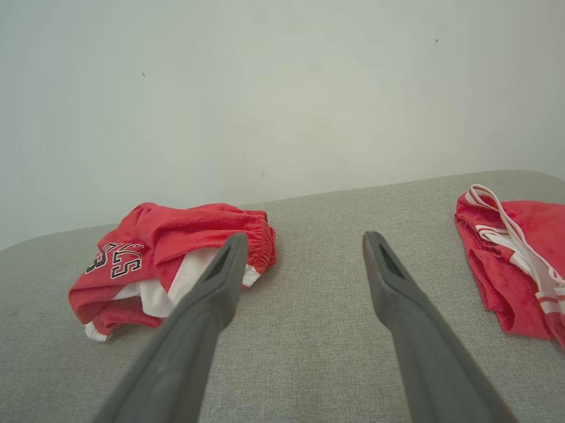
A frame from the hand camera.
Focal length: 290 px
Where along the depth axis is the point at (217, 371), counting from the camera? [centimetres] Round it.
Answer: 22 cm
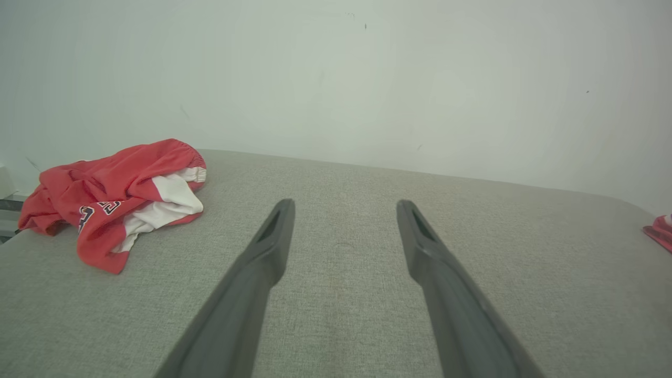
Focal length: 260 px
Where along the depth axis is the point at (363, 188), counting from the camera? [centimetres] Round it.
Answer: 39 cm
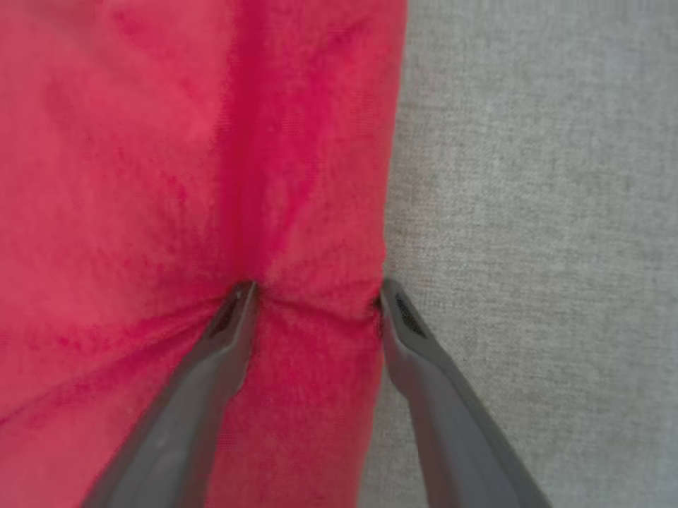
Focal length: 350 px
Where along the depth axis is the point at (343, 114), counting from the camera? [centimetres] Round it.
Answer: 10 cm
